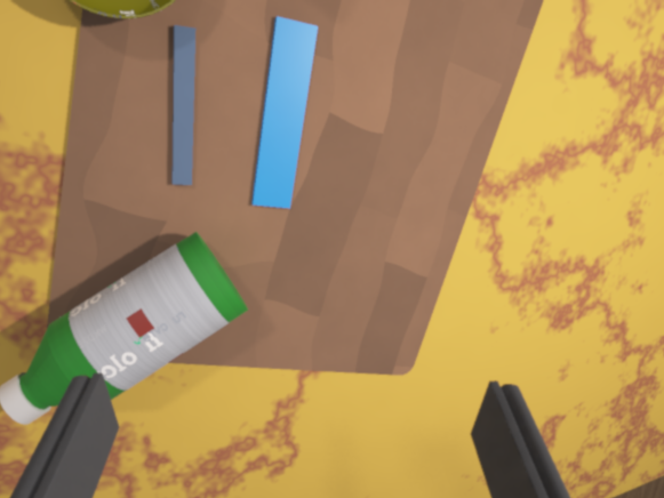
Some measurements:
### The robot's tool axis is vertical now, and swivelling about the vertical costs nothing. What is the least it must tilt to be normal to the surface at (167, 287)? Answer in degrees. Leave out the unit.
41

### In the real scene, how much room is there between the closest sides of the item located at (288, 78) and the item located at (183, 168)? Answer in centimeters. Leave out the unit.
4.3

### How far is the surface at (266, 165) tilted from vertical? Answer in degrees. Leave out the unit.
90

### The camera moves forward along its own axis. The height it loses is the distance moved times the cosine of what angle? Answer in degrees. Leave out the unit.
29

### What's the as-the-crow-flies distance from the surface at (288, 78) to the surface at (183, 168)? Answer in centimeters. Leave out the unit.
9.2

